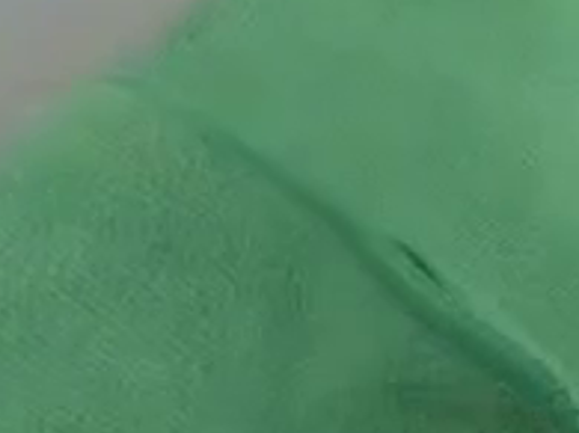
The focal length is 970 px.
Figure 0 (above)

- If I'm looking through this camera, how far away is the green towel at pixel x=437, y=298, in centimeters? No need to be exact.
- 19 cm.
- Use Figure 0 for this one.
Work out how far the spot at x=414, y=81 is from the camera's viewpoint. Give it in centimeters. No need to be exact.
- 21 cm.
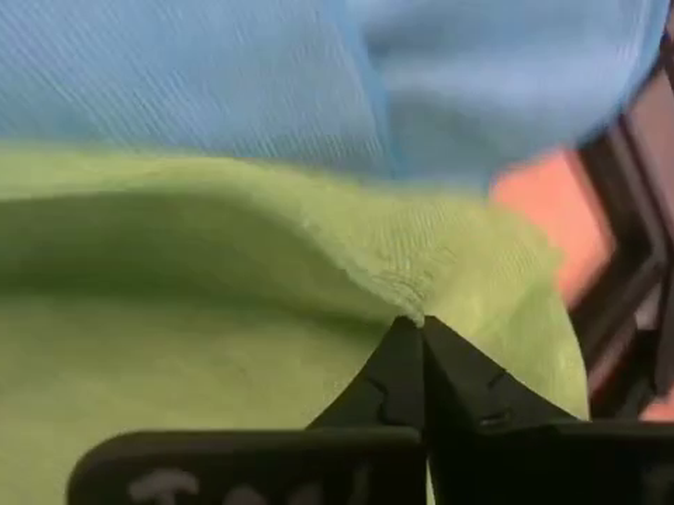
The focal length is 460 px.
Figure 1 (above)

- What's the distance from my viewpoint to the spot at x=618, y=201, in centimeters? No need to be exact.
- 22 cm.
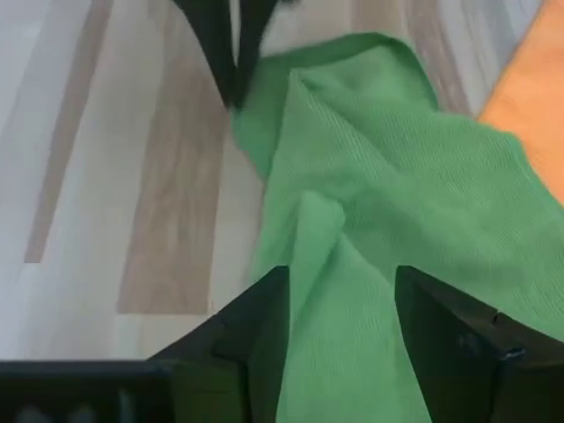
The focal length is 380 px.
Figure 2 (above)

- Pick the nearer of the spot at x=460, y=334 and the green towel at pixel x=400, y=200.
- The spot at x=460, y=334.
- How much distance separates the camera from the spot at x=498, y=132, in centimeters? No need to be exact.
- 23 cm.
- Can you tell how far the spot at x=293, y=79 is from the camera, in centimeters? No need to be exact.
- 25 cm.
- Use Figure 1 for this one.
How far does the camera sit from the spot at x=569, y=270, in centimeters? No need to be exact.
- 22 cm.
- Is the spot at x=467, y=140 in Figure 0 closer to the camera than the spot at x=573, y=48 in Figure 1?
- No.
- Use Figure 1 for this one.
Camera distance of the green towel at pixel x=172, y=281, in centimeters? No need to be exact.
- 13 cm.
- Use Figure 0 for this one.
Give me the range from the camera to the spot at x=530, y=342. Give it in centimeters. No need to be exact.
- 19 cm.
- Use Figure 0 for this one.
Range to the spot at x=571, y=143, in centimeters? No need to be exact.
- 21 cm.
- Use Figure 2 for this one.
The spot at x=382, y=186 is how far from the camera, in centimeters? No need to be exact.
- 21 cm.
